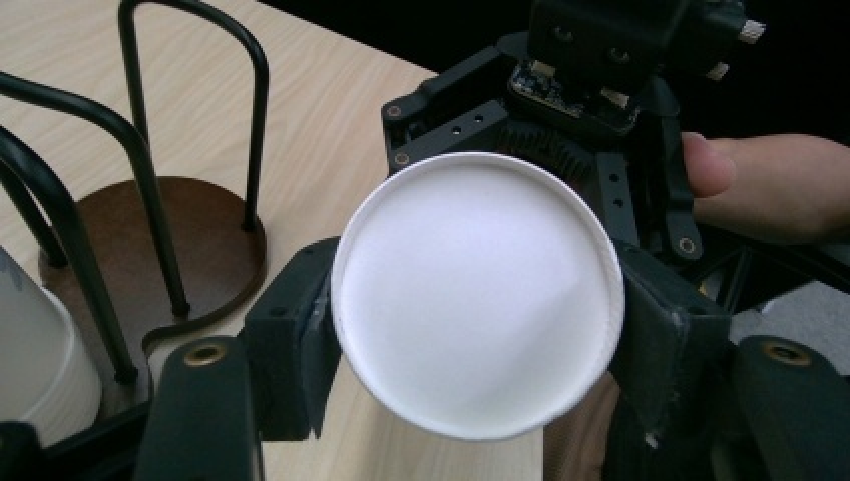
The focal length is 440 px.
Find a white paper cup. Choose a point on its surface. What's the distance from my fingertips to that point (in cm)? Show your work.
Where the fingertips would meet: at (462, 269), depth: about 11.4 cm
White paper cup: at (476, 277), depth: about 8.3 cm
Forward = object depth - fingertip depth = 8.3 - 11.4 = -3.1 cm
Right of the fingertips: about 0.0 cm
Down from the fingertips: about 0.0 cm
Total distance = sqrt(forward^2 + right^2 + down^2) = sqrt((-3.1)^2 + 0.0^2 + 0.0^2) = 3.1 cm
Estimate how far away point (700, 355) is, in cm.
6.9
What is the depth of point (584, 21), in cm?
14.2
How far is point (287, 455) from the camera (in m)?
0.199
